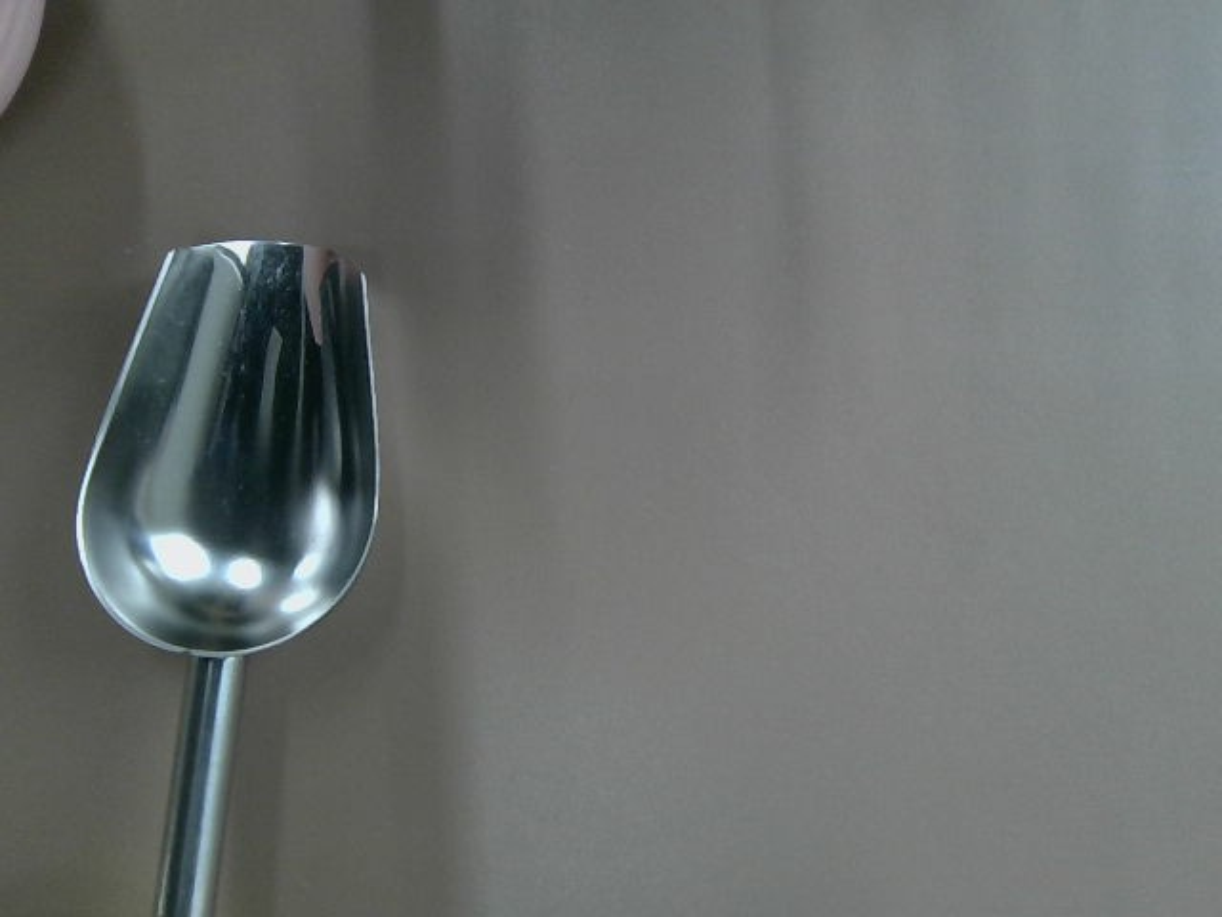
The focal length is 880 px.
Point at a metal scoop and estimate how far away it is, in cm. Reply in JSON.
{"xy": [230, 459], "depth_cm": 29.5}
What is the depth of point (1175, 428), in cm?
33.8
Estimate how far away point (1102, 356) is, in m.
0.337
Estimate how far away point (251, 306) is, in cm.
30.4
